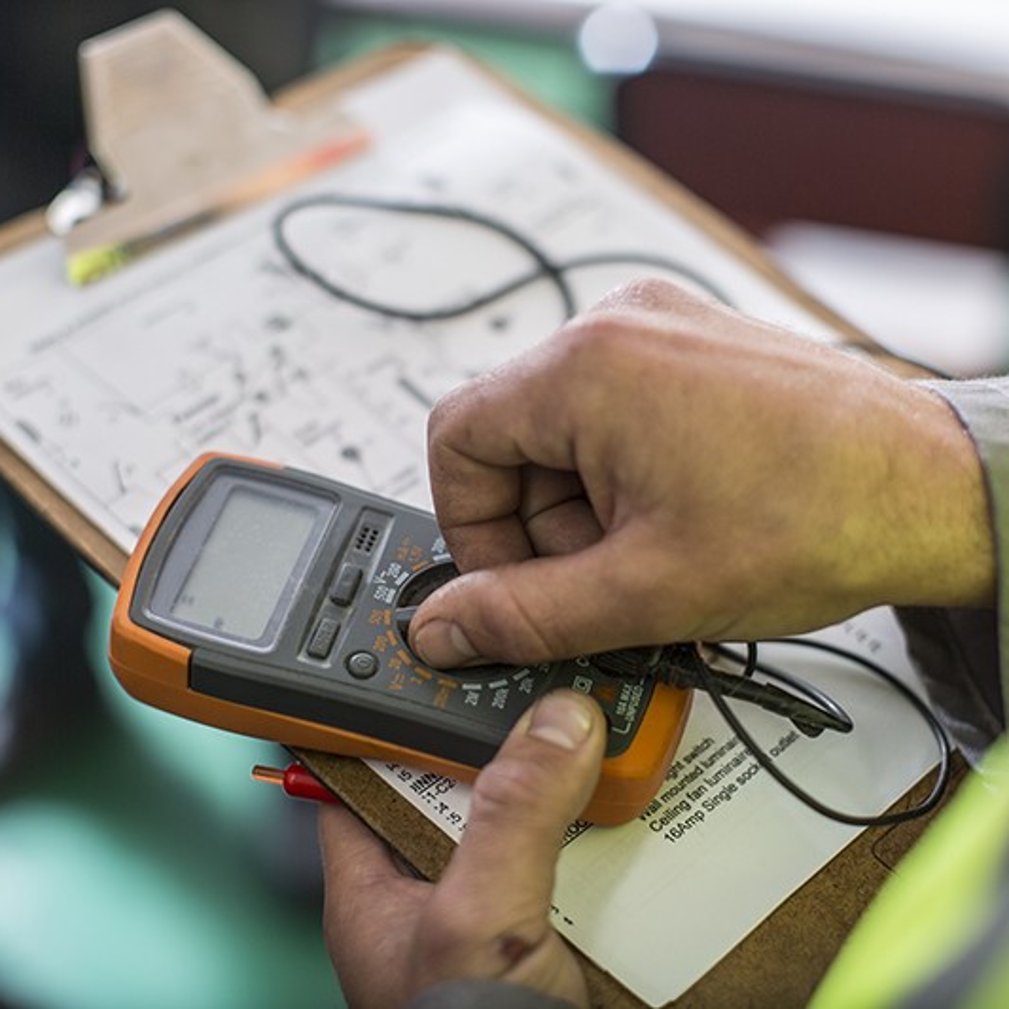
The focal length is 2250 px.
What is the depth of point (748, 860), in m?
0.571
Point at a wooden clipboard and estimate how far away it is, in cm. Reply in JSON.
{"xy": [387, 811], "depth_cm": 57.7}
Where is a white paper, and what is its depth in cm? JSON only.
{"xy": [368, 419], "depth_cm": 66.0}
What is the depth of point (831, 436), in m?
0.549
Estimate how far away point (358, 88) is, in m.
0.773
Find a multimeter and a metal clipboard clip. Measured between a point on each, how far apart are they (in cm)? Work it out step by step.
Multimeter: at (336, 637), depth ≈ 58.5 cm
Metal clipboard clip: at (178, 142), depth ≈ 71.6 cm
Offset across the image ≈ 16.1 cm
Depth offset = 71.6 - 58.5 = 13.1 cm
Distance = √(offset across the image² + depth offset²) = √(16.1² + 13.1²) = 20.8 cm
